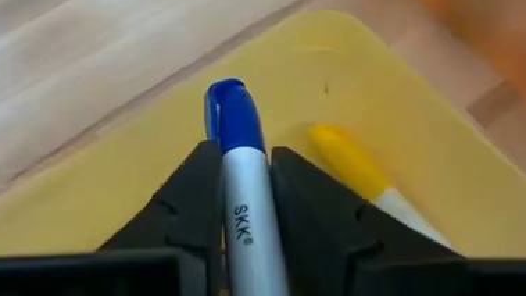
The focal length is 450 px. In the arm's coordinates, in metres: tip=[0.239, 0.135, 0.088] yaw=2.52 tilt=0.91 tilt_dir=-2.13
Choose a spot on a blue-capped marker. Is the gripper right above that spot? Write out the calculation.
Blue-capped marker: at (240, 196)
Going straight down, the gripper lands at: (252, 164)
Error right in the image: about -0.003 m
Error up in the image: about -0.012 m
Image right, in the arm's axes = (cos(yaw), sin(yaw)) = (cos(2.52), sin(2.52)) = (-0.813, 0.582)
Image up, in the arm's axes = (-sin(yaw), cos(yaw)) = (-0.582, -0.813)
Move = error right * image right + error up * image up = -0.003 * (-0.813, 0.582) + (-0.012) * (-0.582, -0.813) = (0.009, 0.008) m
Target = tip + move = (0.239, 0.135) + (0.009, 0.008) = (0.248, 0.143) m
Distance to move = sqrt(0.009^2 + 0.008^2) = 0.012 m
Lined up (within 0.02 m)? 0.012 < 0.02, so yes
